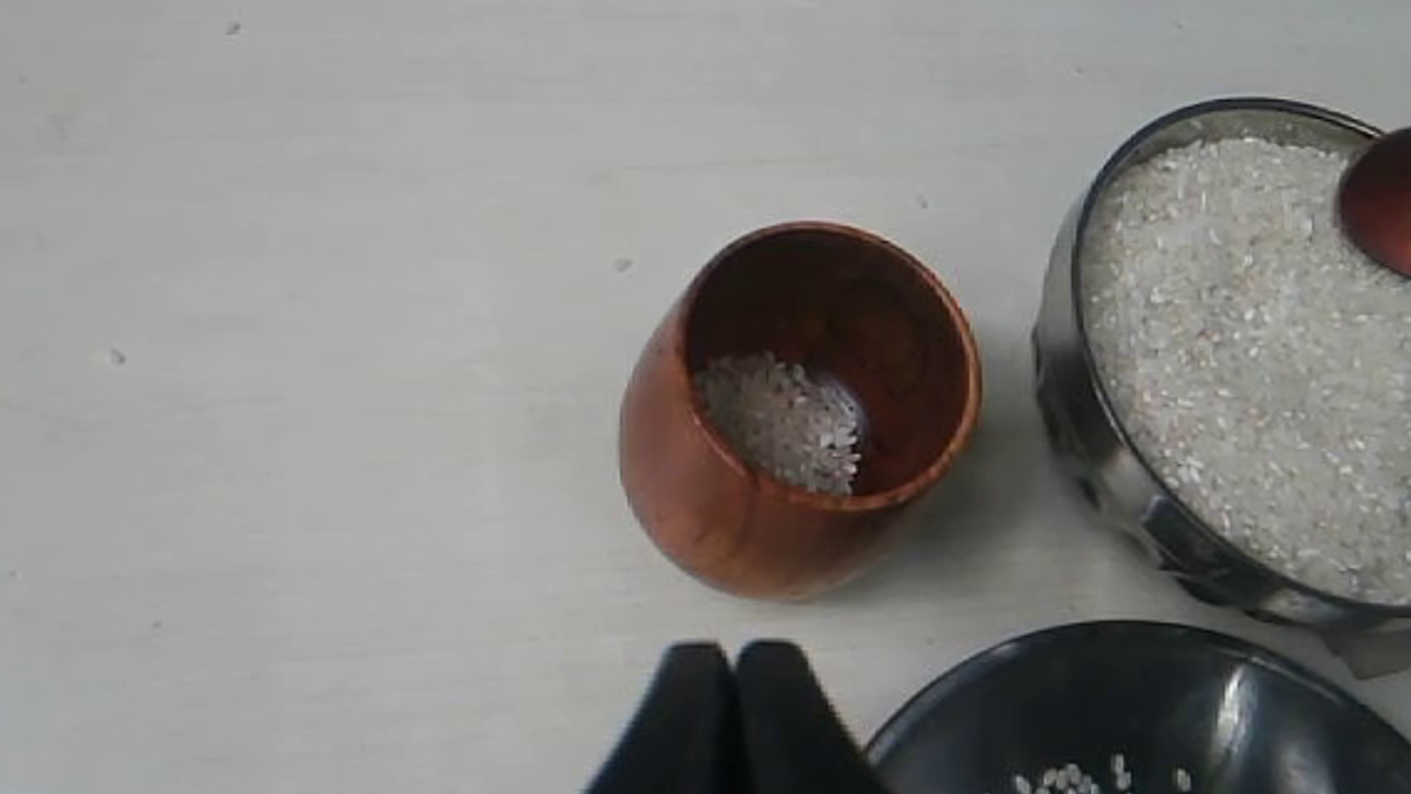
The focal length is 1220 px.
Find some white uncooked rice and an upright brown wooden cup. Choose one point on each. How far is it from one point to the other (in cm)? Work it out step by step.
White uncooked rice: pixel (1290, 365), depth ≈ 30.2 cm
Upright brown wooden cup: pixel (757, 504), depth ≈ 23.9 cm
Difference in the image plane ≈ 13.6 cm
Depth difference = 30.2 - 23.9 = 6.3 cm
Distance = √(difference in the image plane² + depth difference²) = √(13.6² + 6.3²) = 15.0 cm
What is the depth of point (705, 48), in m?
0.376
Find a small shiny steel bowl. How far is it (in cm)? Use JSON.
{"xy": [1074, 452], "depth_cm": 29.5}
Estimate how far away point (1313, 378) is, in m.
0.301
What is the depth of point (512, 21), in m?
0.364
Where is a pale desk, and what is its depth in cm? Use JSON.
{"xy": [301, 365], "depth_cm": 30.6}
